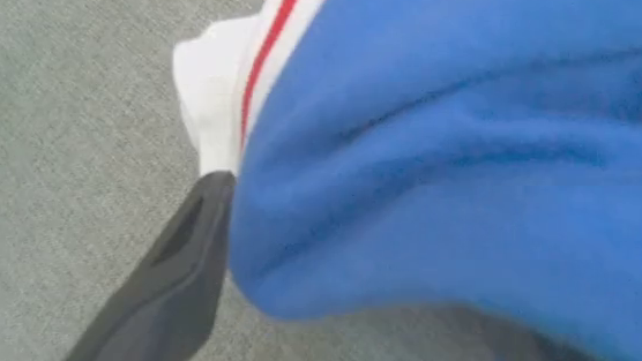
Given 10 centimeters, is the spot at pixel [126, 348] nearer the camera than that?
yes

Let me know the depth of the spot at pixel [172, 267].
approx. 8.7 centimeters

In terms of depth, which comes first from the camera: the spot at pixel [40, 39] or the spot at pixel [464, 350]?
the spot at pixel [464, 350]

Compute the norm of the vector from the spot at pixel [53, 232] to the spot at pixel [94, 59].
approx. 5.3 centimeters

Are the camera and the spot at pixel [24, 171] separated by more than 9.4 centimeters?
yes

